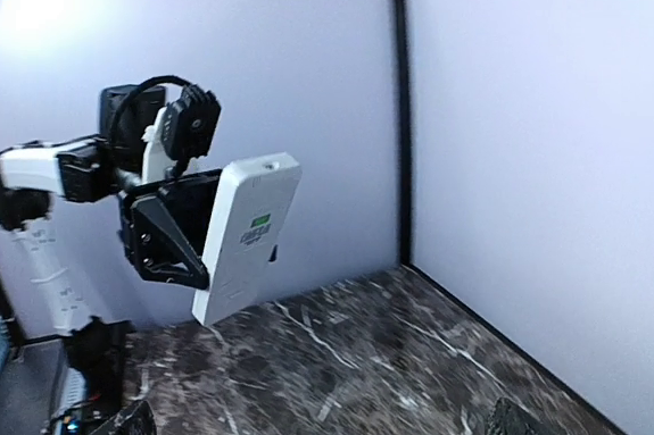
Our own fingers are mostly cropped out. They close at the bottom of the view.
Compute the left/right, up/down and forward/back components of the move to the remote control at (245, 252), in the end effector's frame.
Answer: 5.3 cm left / 4.3 cm down / 17.2 cm forward
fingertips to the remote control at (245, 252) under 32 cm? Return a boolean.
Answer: true
